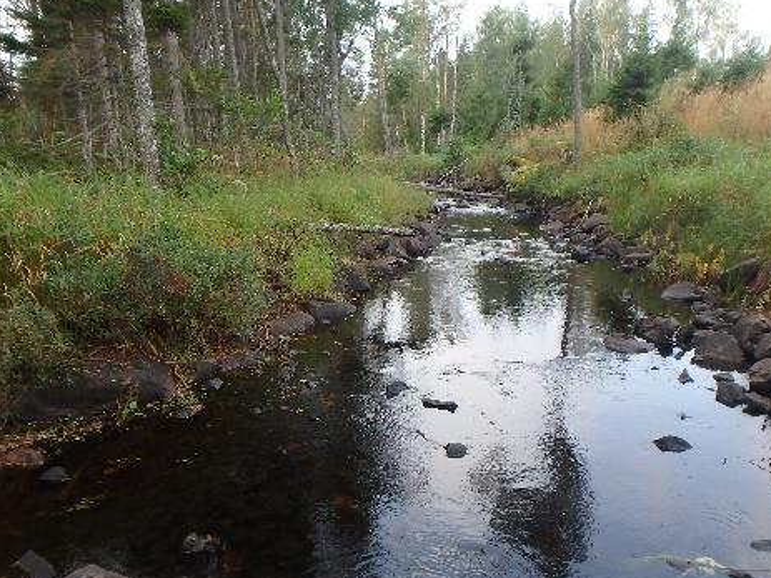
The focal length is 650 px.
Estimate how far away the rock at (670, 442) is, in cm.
660.2
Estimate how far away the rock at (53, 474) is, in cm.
591.2
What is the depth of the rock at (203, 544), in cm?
494.1
